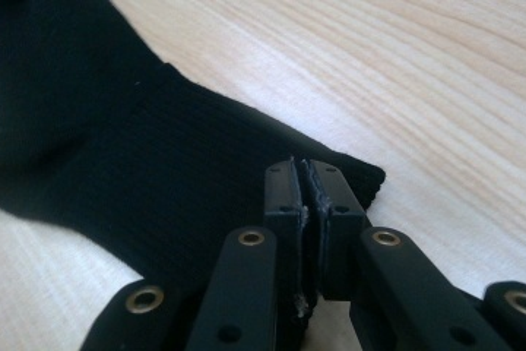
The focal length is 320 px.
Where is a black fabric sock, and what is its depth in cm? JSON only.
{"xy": [122, 155], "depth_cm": 11.3}
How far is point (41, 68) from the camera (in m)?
0.151
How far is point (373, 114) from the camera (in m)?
0.132
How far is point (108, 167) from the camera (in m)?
0.110
